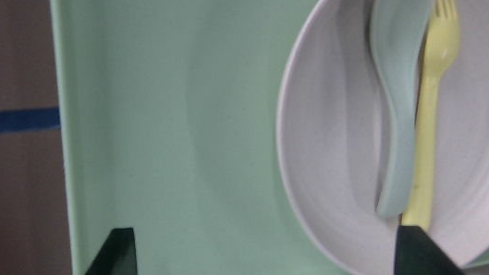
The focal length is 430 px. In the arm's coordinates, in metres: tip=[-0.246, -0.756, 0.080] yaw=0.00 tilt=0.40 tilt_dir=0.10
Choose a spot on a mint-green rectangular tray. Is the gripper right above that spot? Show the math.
Mint-green rectangular tray: at (181, 12)
Spot straight below the gripper: (207, 191)
Offset right in the picture ≈ -0.011 m
Offset up in the picture ≈ 0.088 m
Picture right, in the arm's axes = (cos(yaw), sin(yaw)) = (cos(0.00), sin(0.00)) = (1.000, 0.000)
Picture up, in the arm's axes = (-sin(yaw), cos(yaw)) = (0.000, 1.000)
Move = offset right * picture right + offset up * picture up = -0.011 * (1.000, 0.000) + 0.088 * (0.000, 1.000) = (-0.011, 0.088) m
Target = tip + move = (-0.246, -0.756) + (-0.011, 0.088) = (-0.257, -0.668) m
Distance to move = sqrt((-0.011)^2 + 0.088^2) = 0.089 m
Lined up (within 0.02 m)? 0.089 >= 0.02, so no
